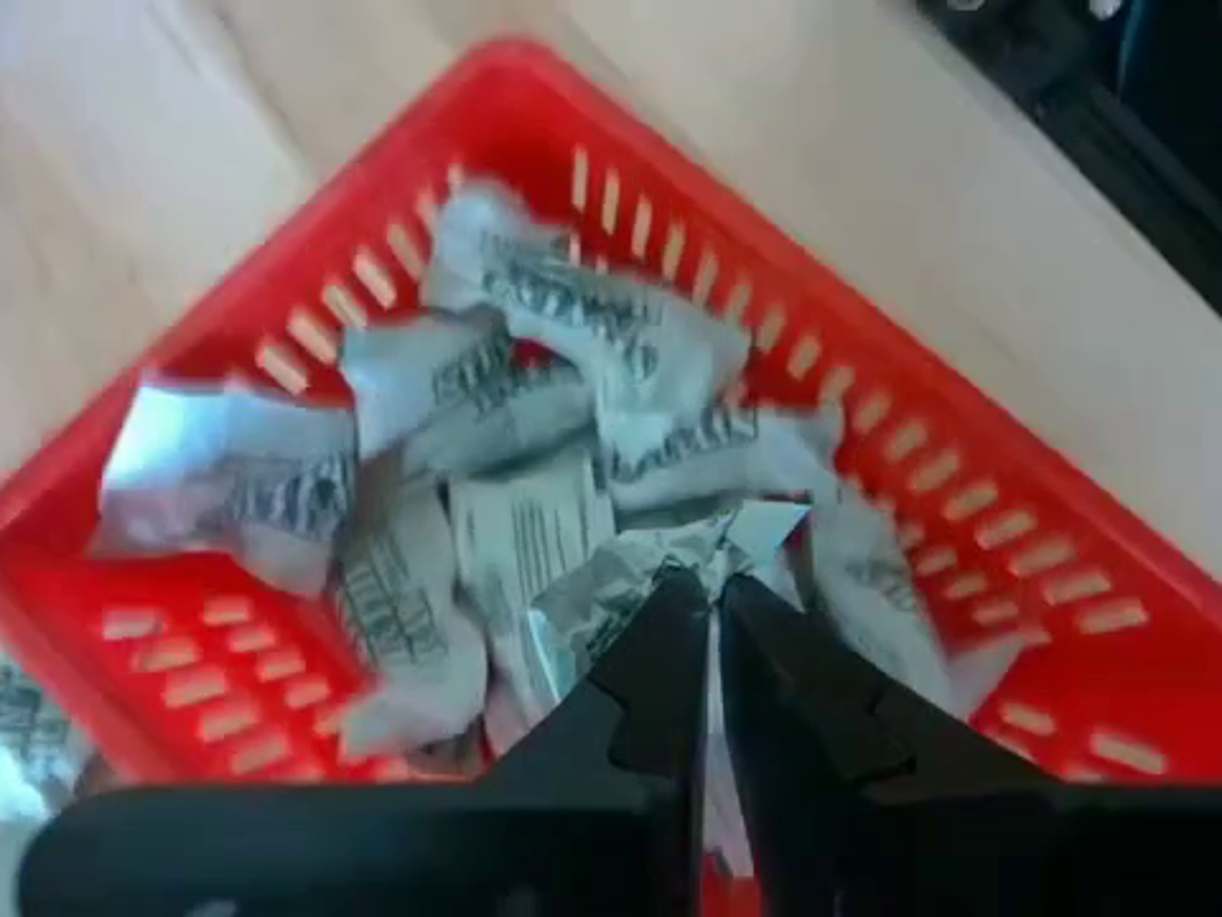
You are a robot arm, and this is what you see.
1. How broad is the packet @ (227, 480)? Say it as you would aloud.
Four centimetres.
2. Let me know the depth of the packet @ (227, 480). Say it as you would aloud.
Thirteen centimetres.
